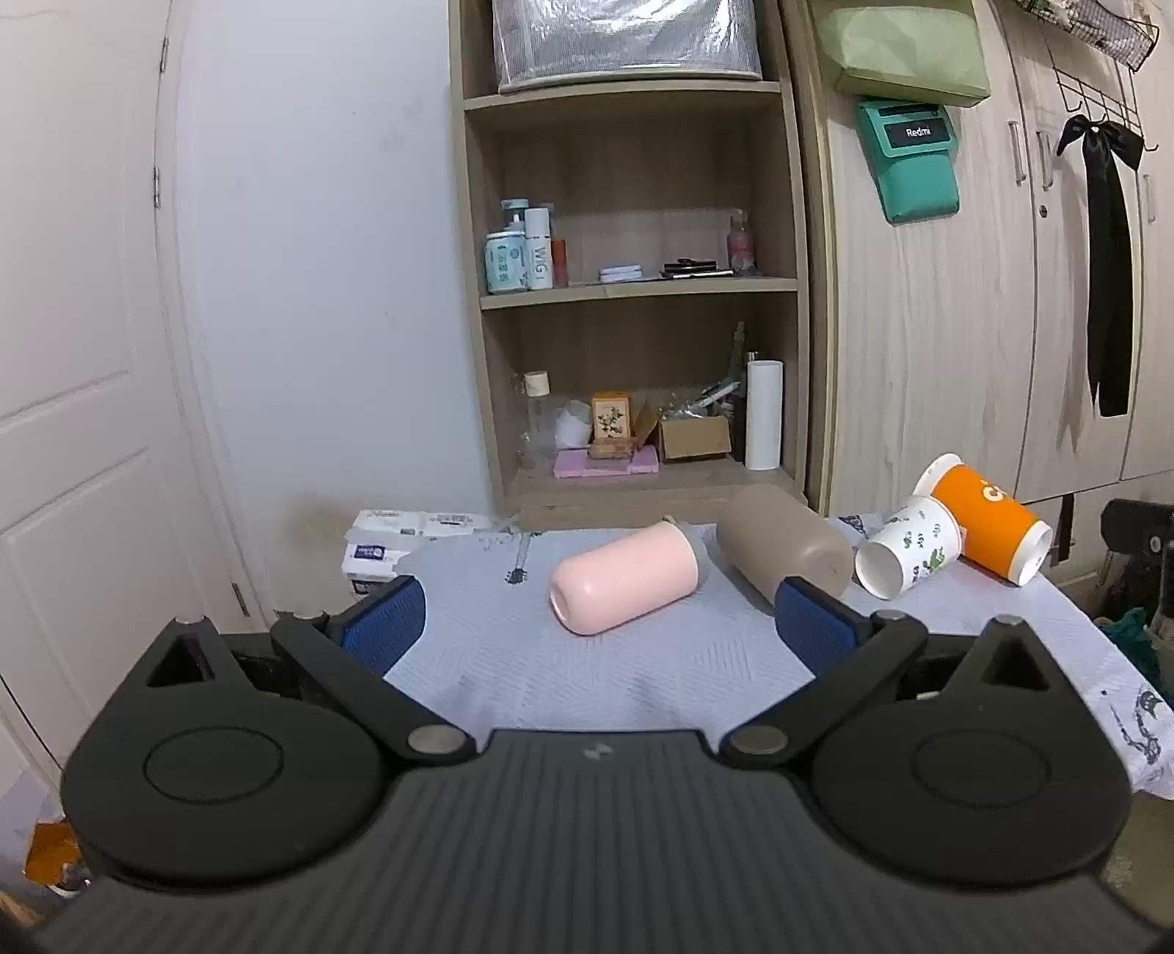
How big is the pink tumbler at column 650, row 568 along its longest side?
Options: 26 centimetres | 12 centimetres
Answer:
12 centimetres
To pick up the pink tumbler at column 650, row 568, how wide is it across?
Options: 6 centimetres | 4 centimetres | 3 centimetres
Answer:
6 centimetres
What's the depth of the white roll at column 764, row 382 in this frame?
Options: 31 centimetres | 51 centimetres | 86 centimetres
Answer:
86 centimetres
